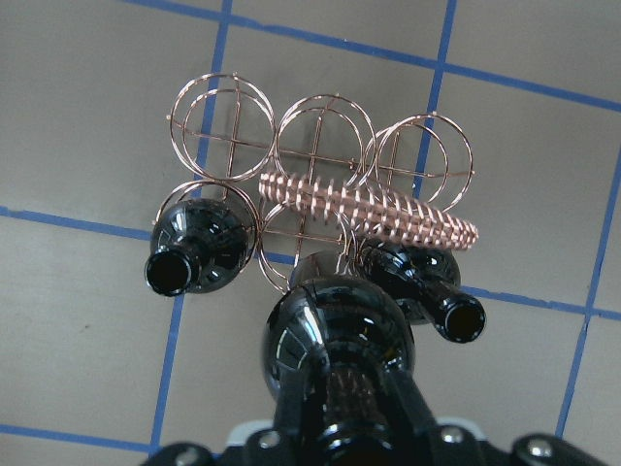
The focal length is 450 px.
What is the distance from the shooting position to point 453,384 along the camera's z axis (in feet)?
1.725

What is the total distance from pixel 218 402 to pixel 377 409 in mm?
419

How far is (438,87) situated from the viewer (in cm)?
49.0

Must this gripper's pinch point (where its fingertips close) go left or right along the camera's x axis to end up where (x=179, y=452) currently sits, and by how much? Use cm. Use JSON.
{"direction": "left", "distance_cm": 4.3}

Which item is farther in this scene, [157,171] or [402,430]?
[157,171]

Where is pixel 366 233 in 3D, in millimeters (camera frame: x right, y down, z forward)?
(20, 1, 184)

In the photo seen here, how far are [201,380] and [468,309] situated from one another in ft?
1.136

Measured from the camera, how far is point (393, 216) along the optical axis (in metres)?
0.181

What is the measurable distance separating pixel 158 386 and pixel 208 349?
0.069 m

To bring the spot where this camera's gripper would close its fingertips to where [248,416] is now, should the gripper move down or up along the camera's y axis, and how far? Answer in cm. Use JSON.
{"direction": "down", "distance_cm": 15.3}

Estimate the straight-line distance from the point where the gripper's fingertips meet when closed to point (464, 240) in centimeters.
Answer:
8.3

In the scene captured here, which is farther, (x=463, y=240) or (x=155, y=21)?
(x=155, y=21)

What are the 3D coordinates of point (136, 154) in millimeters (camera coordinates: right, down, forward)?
(-189, -79, 472)

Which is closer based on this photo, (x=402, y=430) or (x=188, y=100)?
(x=402, y=430)

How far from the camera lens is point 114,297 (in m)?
0.485

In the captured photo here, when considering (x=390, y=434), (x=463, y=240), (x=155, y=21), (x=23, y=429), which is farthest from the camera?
(x=23, y=429)

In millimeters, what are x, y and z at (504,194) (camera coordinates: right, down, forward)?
(213, -40, 508)

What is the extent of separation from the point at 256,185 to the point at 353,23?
0.658 feet

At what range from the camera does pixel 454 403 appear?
52.8cm

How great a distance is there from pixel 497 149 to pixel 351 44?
7.83 inches

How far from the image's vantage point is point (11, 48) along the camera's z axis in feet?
1.479

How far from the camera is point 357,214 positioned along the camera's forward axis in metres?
0.180

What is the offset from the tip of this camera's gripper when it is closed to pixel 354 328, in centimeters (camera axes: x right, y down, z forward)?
(0.6, -1.8, 3.3)

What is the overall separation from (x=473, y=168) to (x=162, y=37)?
0.362m

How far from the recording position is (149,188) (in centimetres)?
47.6

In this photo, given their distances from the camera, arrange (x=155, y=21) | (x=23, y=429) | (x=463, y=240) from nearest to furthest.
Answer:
(x=463, y=240) < (x=155, y=21) < (x=23, y=429)

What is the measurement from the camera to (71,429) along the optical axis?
496 millimetres
